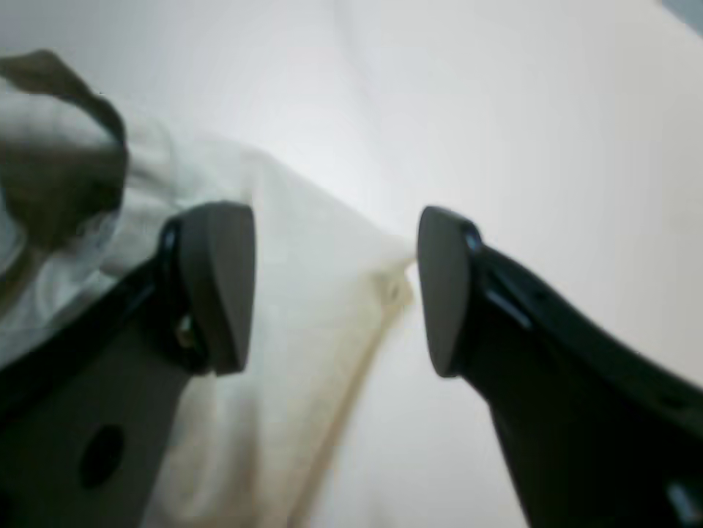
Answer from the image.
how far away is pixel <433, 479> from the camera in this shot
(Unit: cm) 21.4 centimeters
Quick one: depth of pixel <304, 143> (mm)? 282 millimeters
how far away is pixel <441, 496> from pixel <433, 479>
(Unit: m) 0.009 meters
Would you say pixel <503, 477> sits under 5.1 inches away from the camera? No
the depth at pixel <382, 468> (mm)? 212 millimeters
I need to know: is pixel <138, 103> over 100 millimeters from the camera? Yes
